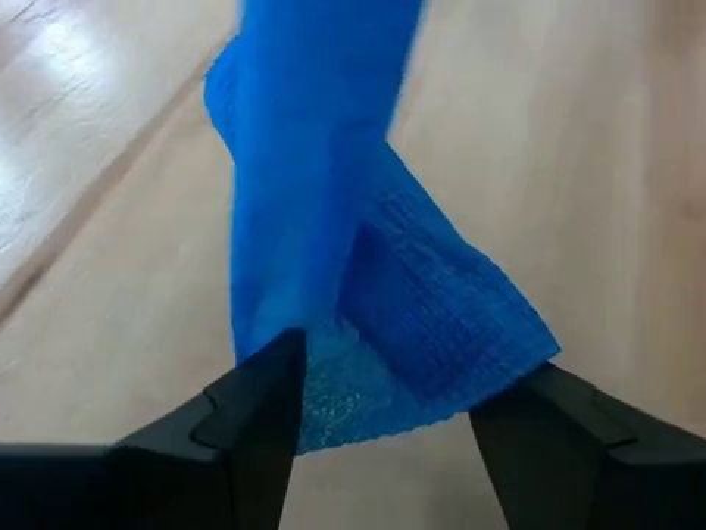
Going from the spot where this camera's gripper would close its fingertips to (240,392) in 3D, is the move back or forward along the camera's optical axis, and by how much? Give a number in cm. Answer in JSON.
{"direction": "back", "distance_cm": 3.8}

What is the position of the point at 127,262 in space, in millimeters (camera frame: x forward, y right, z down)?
(158, -77, -1)

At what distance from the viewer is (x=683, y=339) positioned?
149 mm

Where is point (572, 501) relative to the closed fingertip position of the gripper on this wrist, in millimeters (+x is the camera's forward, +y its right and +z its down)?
(-45, 24, 12)

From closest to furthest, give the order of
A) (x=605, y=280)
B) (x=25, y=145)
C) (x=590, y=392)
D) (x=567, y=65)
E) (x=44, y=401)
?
(x=590, y=392), (x=44, y=401), (x=605, y=280), (x=25, y=145), (x=567, y=65)

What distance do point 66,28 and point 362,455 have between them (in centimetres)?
23.5

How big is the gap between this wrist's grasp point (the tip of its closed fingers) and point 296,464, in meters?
0.044

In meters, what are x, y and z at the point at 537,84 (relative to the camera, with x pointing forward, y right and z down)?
(0.204, 0.078, -0.076)

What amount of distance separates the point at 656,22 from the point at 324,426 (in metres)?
0.239

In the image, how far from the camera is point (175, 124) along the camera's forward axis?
190 millimetres

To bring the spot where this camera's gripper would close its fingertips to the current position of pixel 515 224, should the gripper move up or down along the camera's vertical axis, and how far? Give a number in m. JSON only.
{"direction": "up", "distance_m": 0.034}

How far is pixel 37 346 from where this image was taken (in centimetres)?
14.3

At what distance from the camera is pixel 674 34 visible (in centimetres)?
22.0

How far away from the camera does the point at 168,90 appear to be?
0.200 metres

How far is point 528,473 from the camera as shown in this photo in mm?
76

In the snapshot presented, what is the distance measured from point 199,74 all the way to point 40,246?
0.098 m

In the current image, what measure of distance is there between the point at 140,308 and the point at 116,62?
0.126m

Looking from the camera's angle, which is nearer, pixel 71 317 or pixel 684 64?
pixel 71 317

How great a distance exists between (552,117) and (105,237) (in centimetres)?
17.8

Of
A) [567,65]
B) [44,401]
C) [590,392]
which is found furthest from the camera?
[567,65]

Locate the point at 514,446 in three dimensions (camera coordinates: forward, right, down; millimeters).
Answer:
(80, 27, 30)

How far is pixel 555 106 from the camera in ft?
0.650

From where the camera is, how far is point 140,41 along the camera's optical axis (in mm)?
216

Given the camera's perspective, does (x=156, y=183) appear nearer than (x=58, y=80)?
Yes

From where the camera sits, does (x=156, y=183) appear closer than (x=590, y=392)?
No

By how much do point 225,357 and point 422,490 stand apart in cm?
6.7

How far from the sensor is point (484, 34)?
8.63 inches
